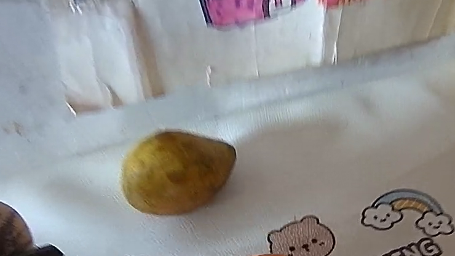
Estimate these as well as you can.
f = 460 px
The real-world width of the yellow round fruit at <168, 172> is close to 0.07 m.
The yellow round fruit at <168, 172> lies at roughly 0.26 m from the camera.
